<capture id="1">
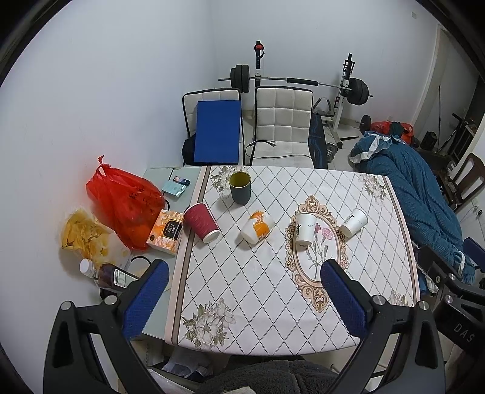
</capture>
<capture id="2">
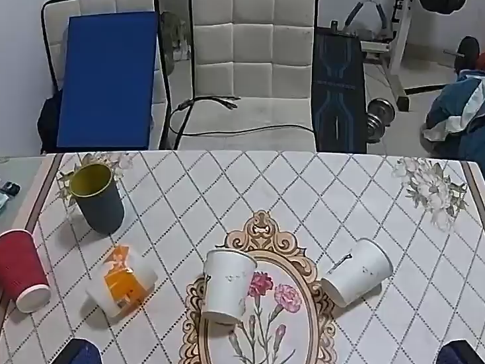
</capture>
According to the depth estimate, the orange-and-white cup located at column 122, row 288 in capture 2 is 517 mm from the camera.
